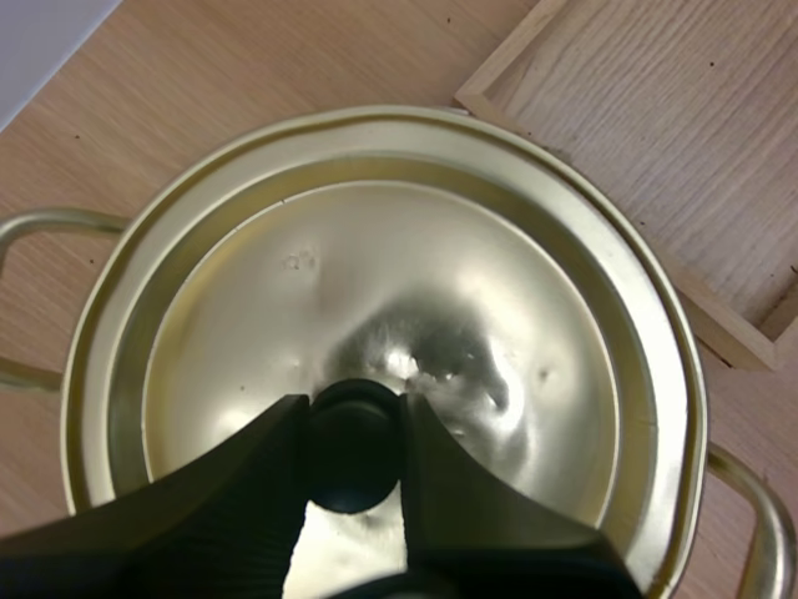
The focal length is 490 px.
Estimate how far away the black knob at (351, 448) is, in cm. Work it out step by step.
Real size ~ 3.3 cm
Edges: (351, 379), (351, 514)
Size in the image = 514 - 379 = 135 px
Distance = focal length * real size / size in the image = 490 * 3.3 / 135 = 12.0 cm
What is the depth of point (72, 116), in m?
0.213
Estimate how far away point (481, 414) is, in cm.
13.3
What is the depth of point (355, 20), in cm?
21.3
